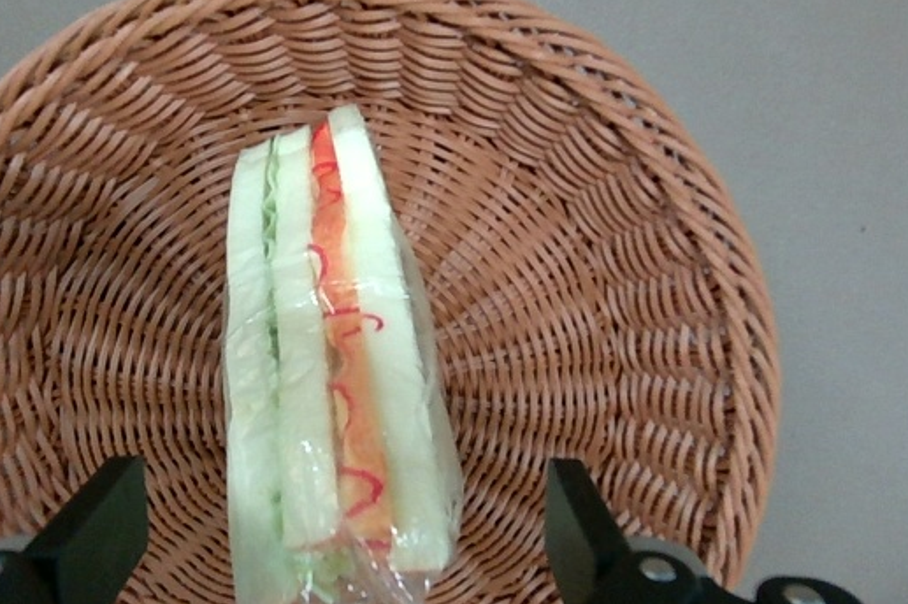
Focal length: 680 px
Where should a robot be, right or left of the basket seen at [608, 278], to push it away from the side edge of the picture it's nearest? Right
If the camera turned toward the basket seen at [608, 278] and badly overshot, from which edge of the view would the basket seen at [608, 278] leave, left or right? Left
